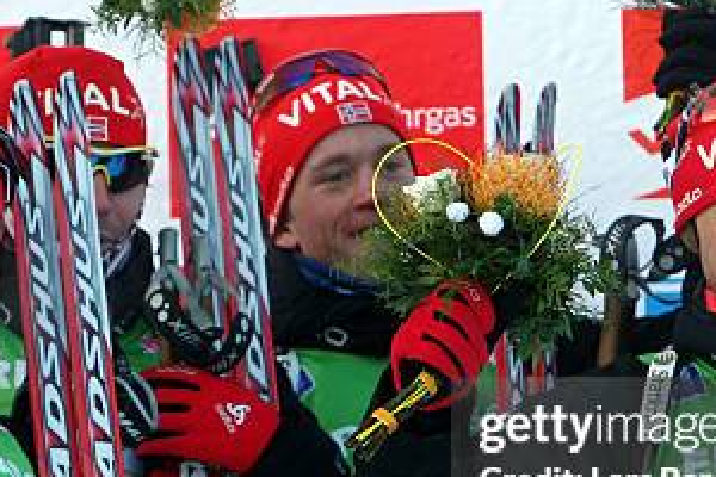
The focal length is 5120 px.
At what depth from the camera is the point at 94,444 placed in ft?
27.7

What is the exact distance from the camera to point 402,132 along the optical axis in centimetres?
1013

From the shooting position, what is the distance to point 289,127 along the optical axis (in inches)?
397

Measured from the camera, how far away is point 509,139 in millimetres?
10013

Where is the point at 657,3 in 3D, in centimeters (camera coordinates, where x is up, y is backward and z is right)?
(46, -994, 58)

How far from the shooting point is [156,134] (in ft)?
36.6

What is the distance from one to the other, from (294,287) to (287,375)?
326 millimetres

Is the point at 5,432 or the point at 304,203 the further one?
the point at 304,203

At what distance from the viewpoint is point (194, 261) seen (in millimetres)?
9615

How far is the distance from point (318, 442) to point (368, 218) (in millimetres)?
1076

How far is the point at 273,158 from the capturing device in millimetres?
10173

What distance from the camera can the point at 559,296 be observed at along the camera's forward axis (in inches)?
327

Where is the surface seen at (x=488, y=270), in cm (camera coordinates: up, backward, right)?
(-5, -825, 21)

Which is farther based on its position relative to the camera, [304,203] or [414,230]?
[304,203]

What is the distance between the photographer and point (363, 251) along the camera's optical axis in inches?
359

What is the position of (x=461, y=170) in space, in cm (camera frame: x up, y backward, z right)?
(11, -851, 17)

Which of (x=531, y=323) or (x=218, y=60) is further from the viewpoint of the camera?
(x=218, y=60)

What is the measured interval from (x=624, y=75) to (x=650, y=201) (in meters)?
0.34

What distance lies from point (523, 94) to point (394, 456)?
3088mm

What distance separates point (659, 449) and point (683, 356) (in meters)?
0.32

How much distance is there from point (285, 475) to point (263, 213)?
155 cm
